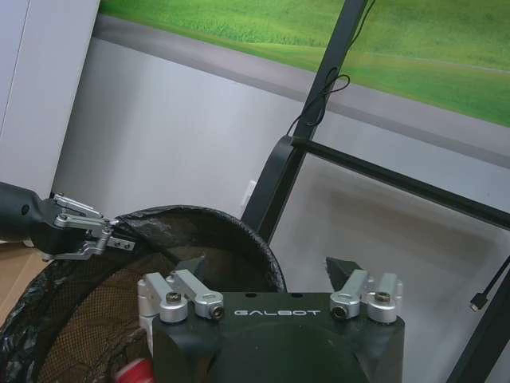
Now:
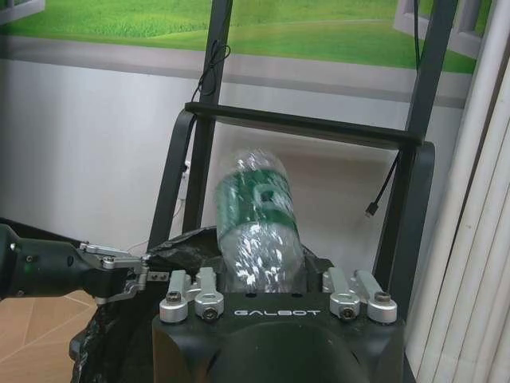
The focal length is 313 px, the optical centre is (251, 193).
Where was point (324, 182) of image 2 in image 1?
[412, 244]
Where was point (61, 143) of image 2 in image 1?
[127, 132]
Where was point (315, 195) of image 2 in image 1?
[397, 256]
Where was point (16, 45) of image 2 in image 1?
[104, 24]
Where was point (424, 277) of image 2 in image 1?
out of view
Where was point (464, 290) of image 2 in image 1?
out of view
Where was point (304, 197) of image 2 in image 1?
[383, 255]
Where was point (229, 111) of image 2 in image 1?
[347, 158]
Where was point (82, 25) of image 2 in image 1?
[176, 16]
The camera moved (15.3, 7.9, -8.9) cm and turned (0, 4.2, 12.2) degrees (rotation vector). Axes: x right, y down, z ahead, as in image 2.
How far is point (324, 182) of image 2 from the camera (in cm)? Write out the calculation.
In image 1: (412, 244)
Lens distortion: small
Corrected for the turn = (412, 244) rotated by (0, -4.2, -12.2) degrees = (391, 211)
Disparity in x = 391 − 324 = 67 px
Pixels from centre = 391 − 251 = 140 px
Depth = (focal length × move right − pixels from centre × move ahead) / disparity = (313 × 15.3 − 140 × (-8.9)) / 67 = (4788.9 − (-1246)) / 67 = 6034.9 / 67 = 90.1 cm
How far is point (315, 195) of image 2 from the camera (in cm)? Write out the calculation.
In image 1: (397, 256)
Lens distortion: small
Corrected for the turn = (397, 256) rotated by (0, -4.2, -12.2) degrees = (380, 225)
Disparity in x = 380 − 315 = 65 px
Pixels from centre = 380 − 251 = 129 px
Depth = (focal length × move right − pixels from centre × move ahead) / disparity = (313 × 15.3 − 129 × (-8.9)) / 65 = (4788.9 − (-1148.1)) / 65 = 5937 / 65 = 91.3 cm
